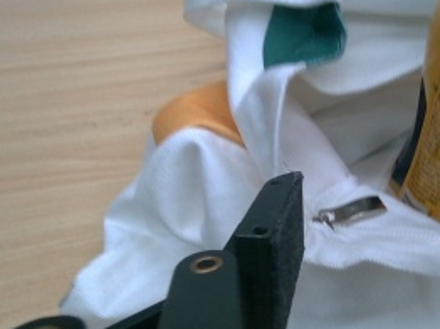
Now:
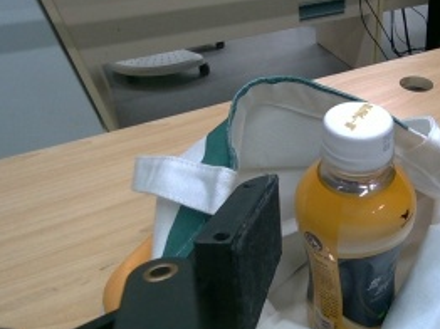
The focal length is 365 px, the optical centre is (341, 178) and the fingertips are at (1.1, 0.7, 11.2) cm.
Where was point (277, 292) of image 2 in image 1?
[350, 169]
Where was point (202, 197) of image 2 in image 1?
out of view
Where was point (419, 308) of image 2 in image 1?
out of view
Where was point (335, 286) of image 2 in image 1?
out of view
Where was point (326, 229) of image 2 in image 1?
out of view
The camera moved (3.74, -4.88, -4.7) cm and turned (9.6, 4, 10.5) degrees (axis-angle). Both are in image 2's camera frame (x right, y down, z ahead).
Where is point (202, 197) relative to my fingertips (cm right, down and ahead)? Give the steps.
In image 1: out of view, so can't triangulate
Depth by eye ≈ 17.9 cm
Right of the camera = (x − centre x) × depth / focal length = (202 − 341) × 17.9 / 365 = -6.8 cm
Down from the camera = (y − centre y) × depth / focal length = (197 − 178) × 17.9 / 365 = 0.9 cm
Offset = (right, down, depth) − fingertips = (-6.8, 0.9, 17.9) − (1.1, 0.7, 11.2) = (-7.9, 0.2, 6.7) cm
Between the fingers? no
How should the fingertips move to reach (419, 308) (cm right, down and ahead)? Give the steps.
In image 1: out of view, so can't triangulate
Depth by eye ≈ 21.0 cm
Right of the camera = (x − centre x) × depth / focal length = (419 − 341) × 21.0 / 365 = 4.5 cm
Down from the camera = (y − centre y) × depth / focal length = (308 − 178) × 21.0 / 365 = 7.5 cm
Offset = (right, down, depth) − fingertips = (4.5, 7.5, 21.0) − (1.1, 0.7, 11.2) = (3.4, 6.8, 9.8) cm
Between the fingers? no
